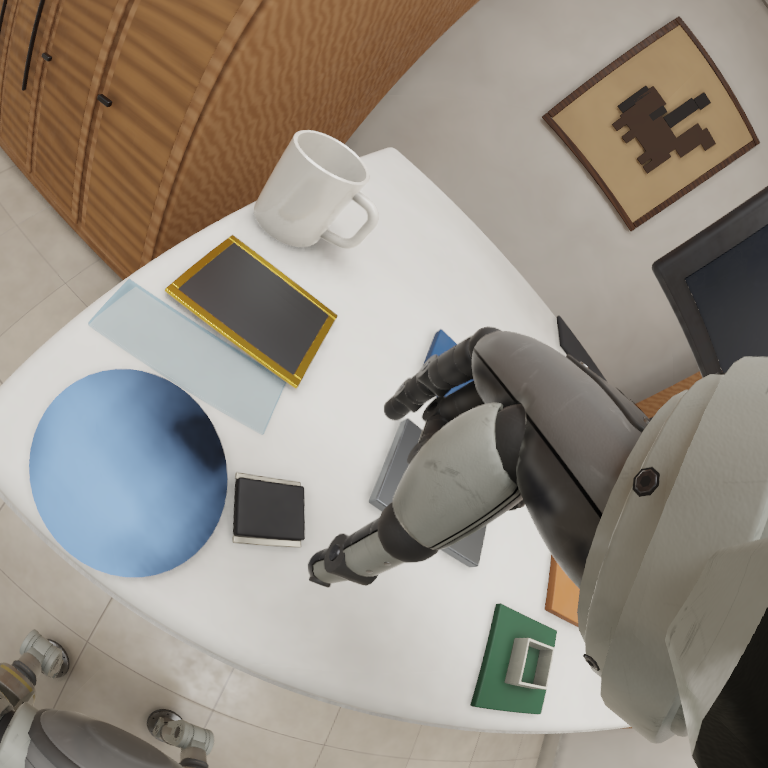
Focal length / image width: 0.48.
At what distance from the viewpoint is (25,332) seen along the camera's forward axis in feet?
2.193

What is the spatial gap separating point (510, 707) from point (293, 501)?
1.009ft

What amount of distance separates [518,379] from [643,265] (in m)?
2.009

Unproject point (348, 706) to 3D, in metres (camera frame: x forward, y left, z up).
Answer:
(0.217, 0.029, -0.262)

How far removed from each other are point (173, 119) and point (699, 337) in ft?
3.446

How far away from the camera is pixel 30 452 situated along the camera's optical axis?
138 mm

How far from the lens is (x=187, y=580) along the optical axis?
0.173m

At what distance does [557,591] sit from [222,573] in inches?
15.04

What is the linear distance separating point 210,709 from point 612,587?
41.77 inches

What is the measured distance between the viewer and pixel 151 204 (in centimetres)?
68.5

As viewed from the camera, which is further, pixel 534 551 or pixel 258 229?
pixel 534 551

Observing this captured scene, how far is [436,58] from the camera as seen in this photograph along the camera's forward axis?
1.184m

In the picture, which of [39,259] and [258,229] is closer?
[258,229]

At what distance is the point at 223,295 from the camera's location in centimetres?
26.9

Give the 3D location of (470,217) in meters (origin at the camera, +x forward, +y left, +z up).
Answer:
(1.683, -0.434, 0.835)

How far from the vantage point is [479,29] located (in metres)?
1.028

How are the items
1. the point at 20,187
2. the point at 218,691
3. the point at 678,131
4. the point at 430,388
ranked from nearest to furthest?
1. the point at 430,388
2. the point at 218,691
3. the point at 20,187
4. the point at 678,131

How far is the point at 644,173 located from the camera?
1.185 meters

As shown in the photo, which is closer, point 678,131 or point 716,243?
point 716,243

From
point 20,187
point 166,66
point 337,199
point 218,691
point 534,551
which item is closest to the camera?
point 337,199

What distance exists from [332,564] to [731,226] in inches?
24.00

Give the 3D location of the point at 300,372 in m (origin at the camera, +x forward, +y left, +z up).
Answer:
(0.286, 0.066, 0.009)

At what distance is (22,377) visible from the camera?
151mm
